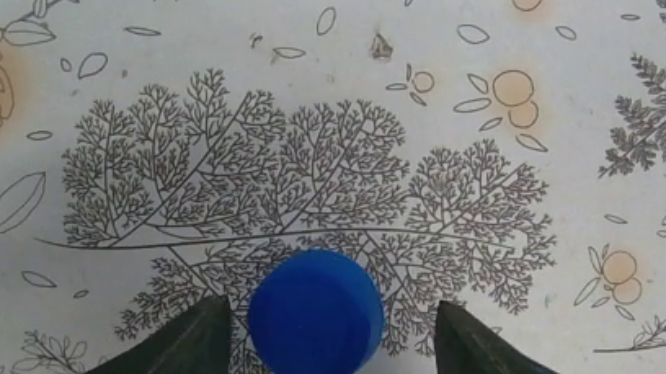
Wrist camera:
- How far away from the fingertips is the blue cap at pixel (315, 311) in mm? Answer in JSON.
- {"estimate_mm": 5}
